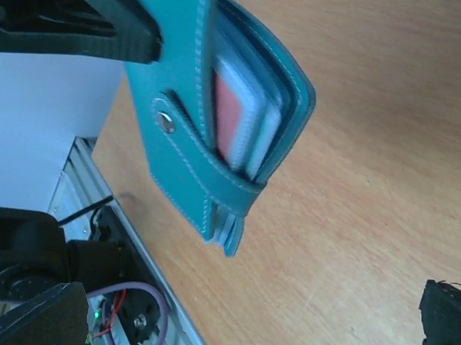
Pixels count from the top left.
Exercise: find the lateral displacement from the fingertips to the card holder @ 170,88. left: 3.1 cm
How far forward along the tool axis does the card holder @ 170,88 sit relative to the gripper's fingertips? ~6.3 cm
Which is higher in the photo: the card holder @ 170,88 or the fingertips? the card holder @ 170,88
